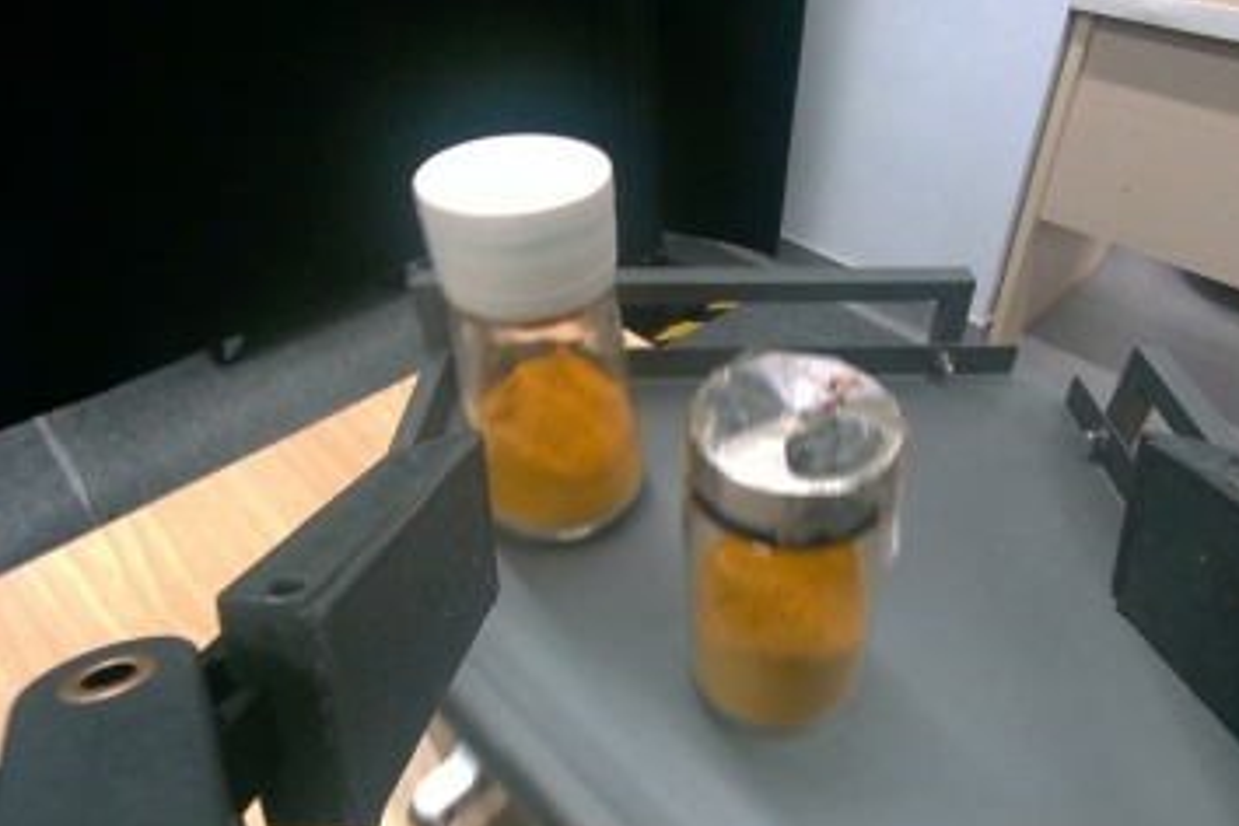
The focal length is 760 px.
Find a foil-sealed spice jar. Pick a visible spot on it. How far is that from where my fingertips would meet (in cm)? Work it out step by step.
Where the fingertips would meet: pixel (796, 475), depth ≈ 11.2 cm
Foil-sealed spice jar: pixel (796, 428), depth ≈ 18.4 cm
Ahead = object depth - fingertip depth = 18.4 - 11.2 = 7.2 cm
Right of the fingertips ≈ 0.6 cm
Down from the fingertips ≈ -0.6 cm
Total distance = sqrt(ahead^2 + right^2 + down^2) = sqrt(7.2^2 + 0.6^2 + (-0.6)^2) = 7.2 cm
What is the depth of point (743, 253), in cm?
201.7
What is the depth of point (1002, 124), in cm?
149.5
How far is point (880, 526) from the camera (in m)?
0.188
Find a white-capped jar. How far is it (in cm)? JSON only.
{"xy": [512, 194], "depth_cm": 21.0}
